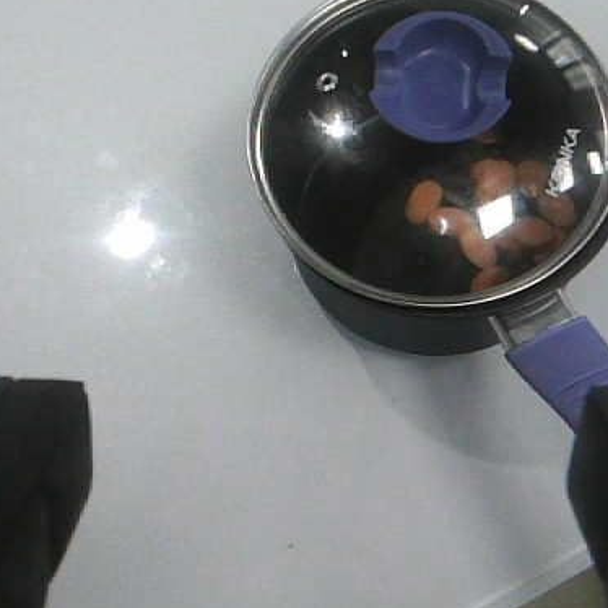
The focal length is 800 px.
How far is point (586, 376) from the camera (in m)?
0.323
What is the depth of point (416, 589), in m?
0.381
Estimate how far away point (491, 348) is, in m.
0.422
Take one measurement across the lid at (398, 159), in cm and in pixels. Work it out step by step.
Real span ≈ 16.8 cm
Edge pixels: (277, 220), (596, 61)
Apparent span = √((596 − 277)² + (220 − 61)²) = 356 px
